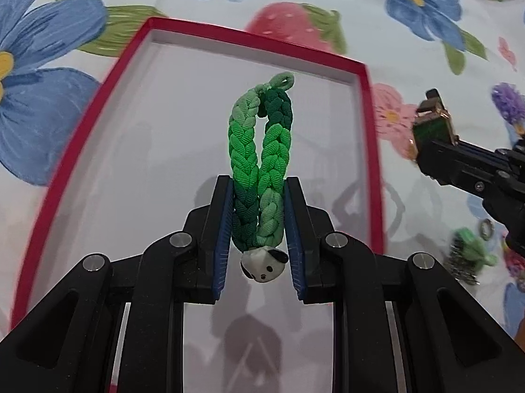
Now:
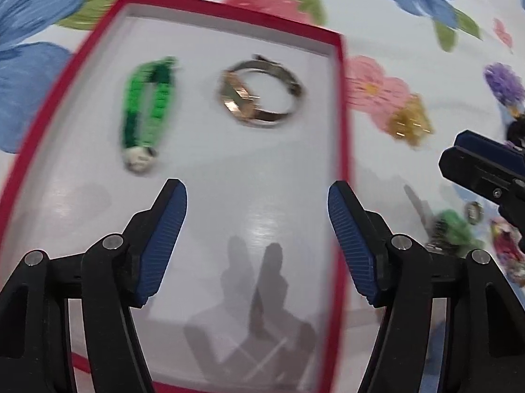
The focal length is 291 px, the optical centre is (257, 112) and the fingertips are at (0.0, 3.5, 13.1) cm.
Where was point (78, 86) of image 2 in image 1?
[106, 115]
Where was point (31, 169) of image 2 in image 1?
[62, 202]
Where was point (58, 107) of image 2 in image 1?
[88, 138]
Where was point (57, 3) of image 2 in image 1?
[78, 27]
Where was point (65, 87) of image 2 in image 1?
[94, 117]
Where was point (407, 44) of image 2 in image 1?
[421, 69]
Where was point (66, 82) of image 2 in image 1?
[95, 112]
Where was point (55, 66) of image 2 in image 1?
[80, 94]
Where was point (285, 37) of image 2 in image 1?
[309, 66]
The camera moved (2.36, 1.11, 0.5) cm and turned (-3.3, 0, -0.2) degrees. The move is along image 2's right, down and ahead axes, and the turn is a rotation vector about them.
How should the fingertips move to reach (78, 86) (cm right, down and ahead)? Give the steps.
Match in image 1: (106, 115)
Lens distortion: too large to triangulate
Depth by eye ≈ 19.1 cm
Right of the camera ≈ -13.7 cm
Down from the camera ≈ -2.0 cm
Offset = (right, down, depth) − fingertips = (-13.7, -2.0, 19.1) − (0.0, 3.5, 13.1) = (-13.7, -5.5, 6.0) cm
If I closed now, would that point be between the fingertips? no
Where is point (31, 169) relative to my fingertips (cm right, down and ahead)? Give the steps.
Match in image 1: (62, 202)
Lens distortion: too large to triangulate
Depth by eye ≈ 14.7 cm
Right of the camera ≈ -15.0 cm
Down from the camera ≈ 3.8 cm
Offset = (right, down, depth) − fingertips = (-15.0, 3.8, 14.7) − (0.0, 3.5, 13.1) = (-15.0, 0.3, 1.6) cm
If I closed now, would that point be between the fingertips? no
